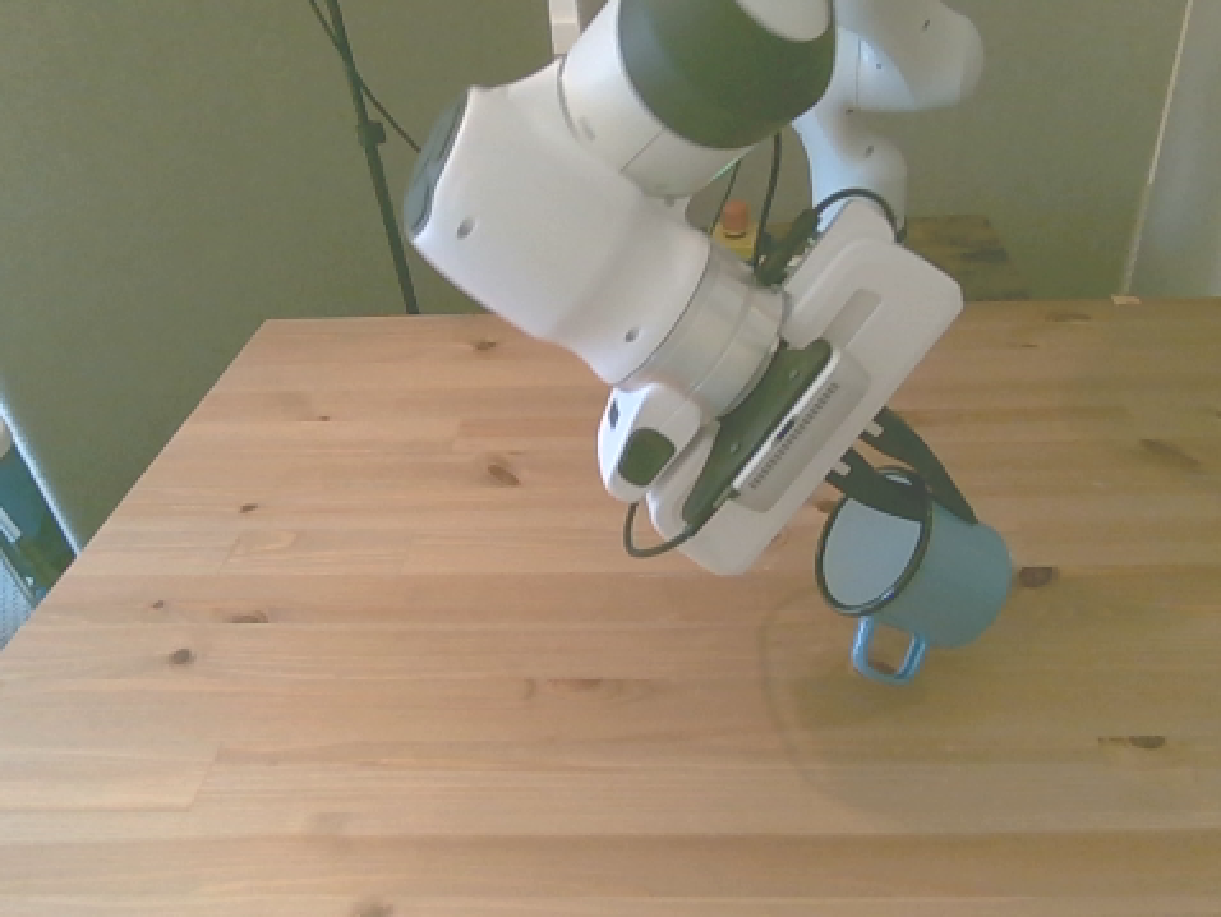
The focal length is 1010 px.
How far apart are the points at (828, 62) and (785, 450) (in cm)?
19.2
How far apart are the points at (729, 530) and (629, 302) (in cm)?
14.7
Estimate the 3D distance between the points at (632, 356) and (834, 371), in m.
0.108
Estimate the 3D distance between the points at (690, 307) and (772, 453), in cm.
10.1
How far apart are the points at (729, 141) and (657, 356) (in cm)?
10.2
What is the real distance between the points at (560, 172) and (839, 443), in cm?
20.0
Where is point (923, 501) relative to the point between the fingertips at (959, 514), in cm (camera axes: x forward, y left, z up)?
-2.1, 2.5, 1.0
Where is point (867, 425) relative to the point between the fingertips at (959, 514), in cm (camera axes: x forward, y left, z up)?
-4.5, 5.9, 5.3
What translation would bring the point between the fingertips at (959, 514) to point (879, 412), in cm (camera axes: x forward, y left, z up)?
-4.7, 5.3, 6.0
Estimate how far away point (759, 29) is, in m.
0.415
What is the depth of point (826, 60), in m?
0.443
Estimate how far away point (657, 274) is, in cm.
45.6
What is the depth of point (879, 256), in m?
0.489
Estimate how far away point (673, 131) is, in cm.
45.2
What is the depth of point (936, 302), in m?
0.503
